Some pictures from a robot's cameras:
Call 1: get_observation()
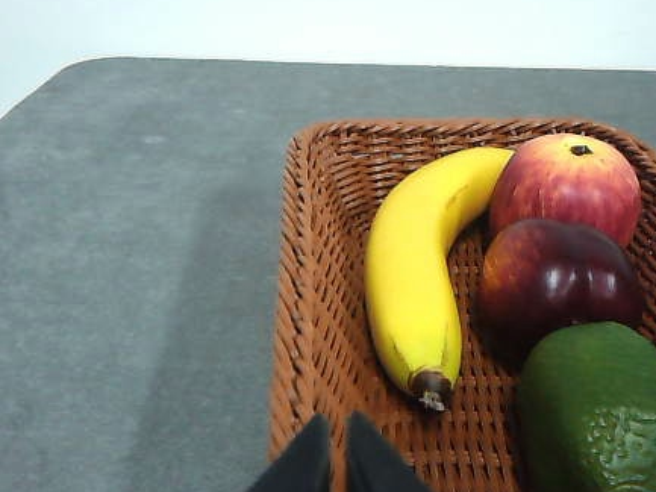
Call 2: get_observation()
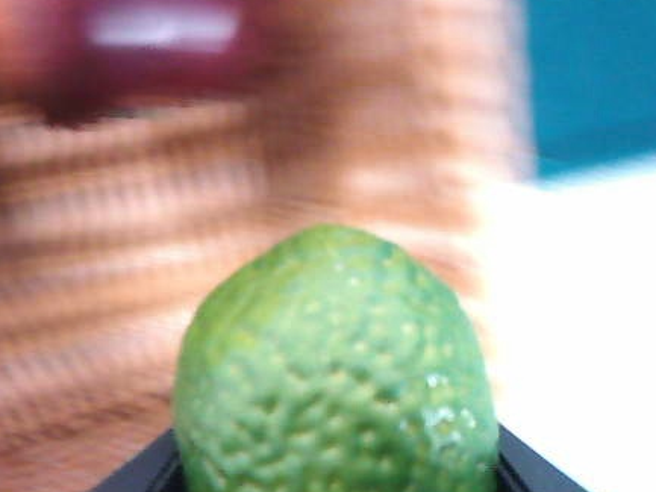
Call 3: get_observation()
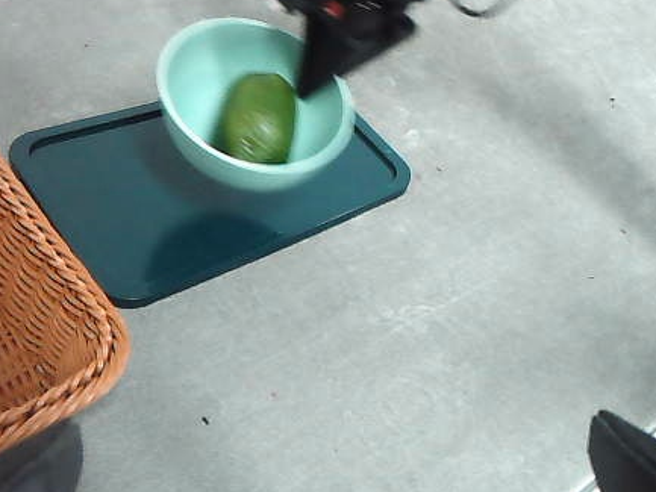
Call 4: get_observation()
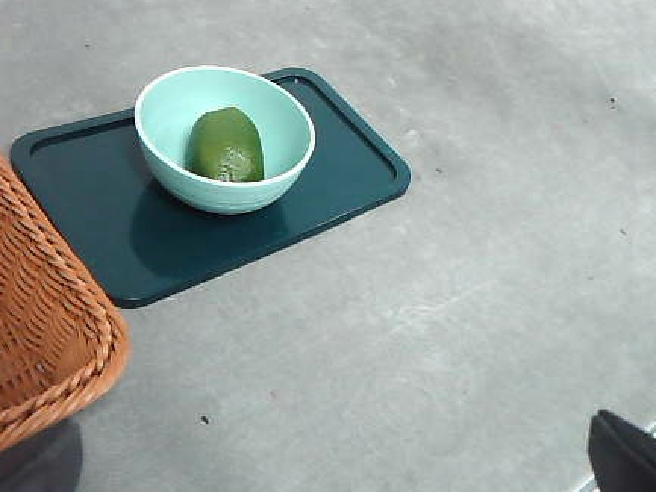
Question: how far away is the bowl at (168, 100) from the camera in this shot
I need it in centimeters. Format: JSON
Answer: {"result_cm": 48.1}

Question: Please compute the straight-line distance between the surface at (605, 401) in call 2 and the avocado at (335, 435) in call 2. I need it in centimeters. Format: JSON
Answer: {"result_cm": 20.9}

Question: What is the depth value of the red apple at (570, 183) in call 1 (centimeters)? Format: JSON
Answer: {"result_cm": 31.4}

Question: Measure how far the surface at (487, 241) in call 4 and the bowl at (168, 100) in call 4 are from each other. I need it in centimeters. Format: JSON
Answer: {"result_cm": 25.7}

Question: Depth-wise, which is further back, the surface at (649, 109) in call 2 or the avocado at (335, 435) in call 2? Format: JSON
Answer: {"result": "surface at (649, 109) in call 2"}

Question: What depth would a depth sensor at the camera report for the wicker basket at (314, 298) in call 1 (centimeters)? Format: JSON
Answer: {"result_cm": 25.4}

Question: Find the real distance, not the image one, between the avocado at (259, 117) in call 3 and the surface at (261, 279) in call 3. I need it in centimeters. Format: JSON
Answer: {"result_cm": 10.8}

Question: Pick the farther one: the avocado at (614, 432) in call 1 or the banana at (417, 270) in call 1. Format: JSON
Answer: {"result": "banana"}

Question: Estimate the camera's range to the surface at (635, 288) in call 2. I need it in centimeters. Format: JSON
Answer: {"result_cm": 25.8}

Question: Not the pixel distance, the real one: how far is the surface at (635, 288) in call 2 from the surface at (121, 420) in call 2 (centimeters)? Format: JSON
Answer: {"result_cm": 18.9}

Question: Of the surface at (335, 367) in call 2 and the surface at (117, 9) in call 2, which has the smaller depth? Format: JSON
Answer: {"result": "surface at (335, 367) in call 2"}

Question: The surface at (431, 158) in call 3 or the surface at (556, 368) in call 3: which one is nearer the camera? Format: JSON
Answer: {"result": "surface at (556, 368) in call 3"}

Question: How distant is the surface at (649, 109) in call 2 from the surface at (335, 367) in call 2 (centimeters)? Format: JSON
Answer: {"result_cm": 20.8}

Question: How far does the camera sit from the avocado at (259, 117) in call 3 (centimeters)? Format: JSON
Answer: {"result_cm": 46.0}

